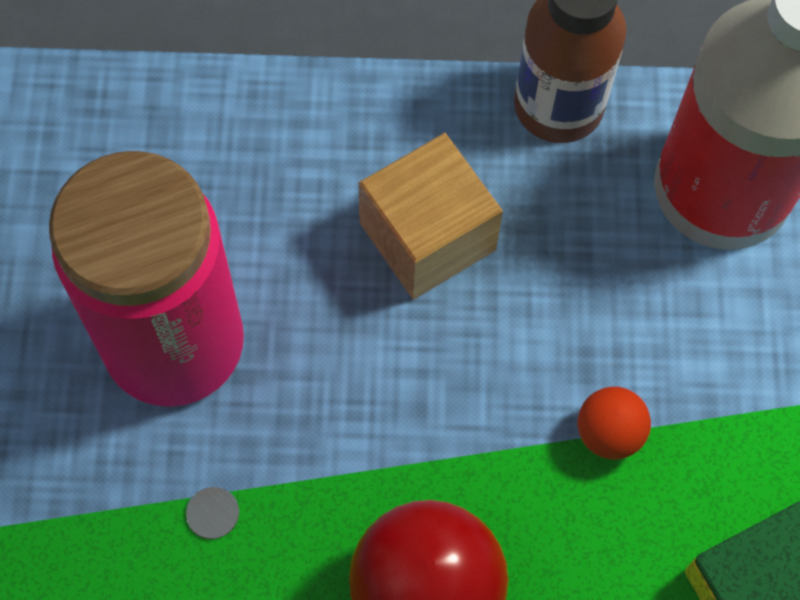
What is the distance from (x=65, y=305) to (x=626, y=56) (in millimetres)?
522

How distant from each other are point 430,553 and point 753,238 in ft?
0.77

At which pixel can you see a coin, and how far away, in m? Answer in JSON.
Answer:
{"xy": [212, 513], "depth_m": 0.672}

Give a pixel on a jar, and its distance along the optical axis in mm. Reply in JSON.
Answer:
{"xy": [148, 276], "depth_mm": 566}

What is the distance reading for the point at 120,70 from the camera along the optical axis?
0.76 metres

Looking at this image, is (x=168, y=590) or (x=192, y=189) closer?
(x=192, y=189)

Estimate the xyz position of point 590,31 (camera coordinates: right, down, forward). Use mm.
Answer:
(84, -119, 664)

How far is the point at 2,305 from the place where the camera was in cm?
71.0

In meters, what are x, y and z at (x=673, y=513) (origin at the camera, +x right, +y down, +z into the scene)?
(0.123, 0.096, 0.677)

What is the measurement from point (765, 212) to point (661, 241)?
5.8 cm

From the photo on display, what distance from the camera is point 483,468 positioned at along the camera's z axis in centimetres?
68.3

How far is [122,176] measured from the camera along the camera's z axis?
58.1 centimetres

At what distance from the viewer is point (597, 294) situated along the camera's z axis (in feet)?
2.35

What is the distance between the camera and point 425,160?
27.07 inches

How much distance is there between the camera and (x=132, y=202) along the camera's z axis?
1.894 ft

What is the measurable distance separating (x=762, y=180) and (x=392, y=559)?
0.755 feet

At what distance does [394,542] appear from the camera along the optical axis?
60.8 cm

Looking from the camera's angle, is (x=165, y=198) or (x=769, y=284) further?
(x=769, y=284)

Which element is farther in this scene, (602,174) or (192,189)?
(602,174)
